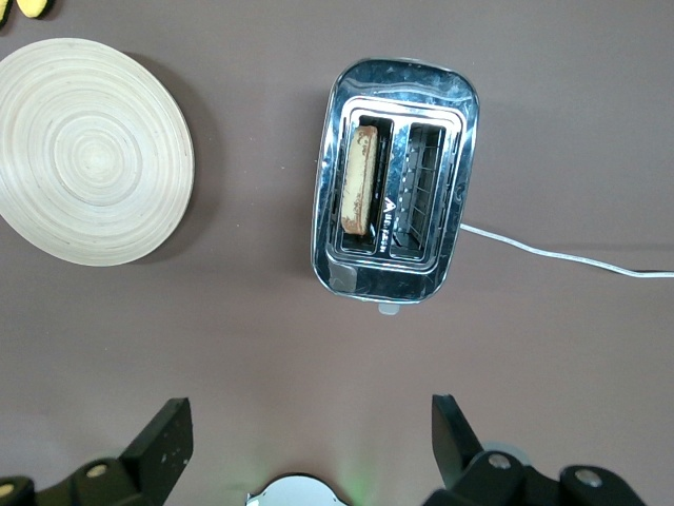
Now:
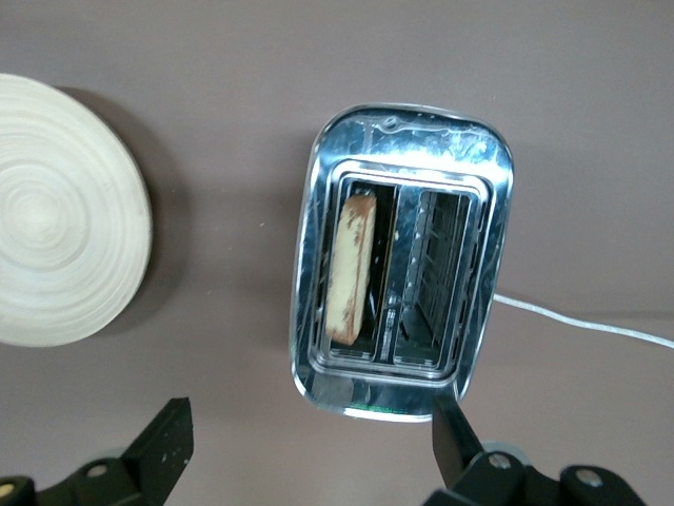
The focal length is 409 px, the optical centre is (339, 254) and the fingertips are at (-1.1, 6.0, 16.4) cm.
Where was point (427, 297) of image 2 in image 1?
[417, 222]
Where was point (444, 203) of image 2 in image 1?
[431, 144]
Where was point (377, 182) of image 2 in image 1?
[378, 116]
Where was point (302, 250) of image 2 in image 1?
[322, 166]
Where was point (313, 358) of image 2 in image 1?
[329, 252]
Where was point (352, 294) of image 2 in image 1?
[361, 189]
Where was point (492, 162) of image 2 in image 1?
[463, 101]
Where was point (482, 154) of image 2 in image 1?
[455, 94]
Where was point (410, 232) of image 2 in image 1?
[402, 154]
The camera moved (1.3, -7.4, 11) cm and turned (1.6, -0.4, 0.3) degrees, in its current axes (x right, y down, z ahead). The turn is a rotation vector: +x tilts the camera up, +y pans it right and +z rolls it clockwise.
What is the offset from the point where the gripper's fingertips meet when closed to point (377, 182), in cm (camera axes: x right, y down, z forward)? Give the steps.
Same point in image 1: (378, 116)
Lens distortion: small
With the camera's turn undone = (378, 116) rotated by (-1.6, 0.4, -0.3) degrees = (380, 128)
Parallax in y = 128 − 182 = -54 px
Pixels from centre = 128 − 254 = -126 px
Depth = (focal length × move down − pixels from centre × move ahead) ÷ parallax = (409 × (-7.4) − (-126) × 11) ÷ (-54) = (-3026.6 − (-1386)) ÷ (-54) = -1640.6 ÷ (-54) = 30.4 cm
Right of the camera = (x − centre x) × depth ÷ focal length = (377 − 339) × 30.4 ÷ 409 = 2.8 cm
Down from the camera = (y − centre y) × depth ÷ focal length = (182 − 254) × 30.4 ÷ 409 = -5.4 cm
Offset = (right, down, depth) − fingertips = (2.8, -5.4, 30.4) − (-1.1, 6.0, 16.4) = (3.9, -11.4, 14.0) cm
Between the fingers? no
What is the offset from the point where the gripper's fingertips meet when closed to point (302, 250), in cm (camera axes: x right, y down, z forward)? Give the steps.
Same point in image 1: (322, 166)
Lens distortion: small
With the camera's turn undone = (322, 166) rotated by (-1.6, 0.4, -0.3) degrees = (325, 178)
Parallax in y = 178 − 250 = -72 px
Pixels from centre = 178 − 254 = -76 px
Depth = (focal length × move down − pixels from centre × move ahead) ÷ parallax = (409 × (-7.4) − (-76) × 11) ÷ (-72) = (-3026.6 − (-836)) ÷ (-72) = -2190.6 ÷ (-72) = 30.4 cm
Right of the camera = (x − centre x) × depth ÷ focal length = (302 − 339) × 30.4 ÷ 409 = -2.8 cm
Down from the camera = (y − centre y) × depth ÷ focal length = (250 − 254) × 30.4 ÷ 409 = -0.3 cm
Offset = (right, down, depth) − fingertips = (-2.8, -0.3, 30.4) − (-1.1, 6.0, 16.4) = (-1.7, -6.3, 14.0) cm
Between the fingers? no
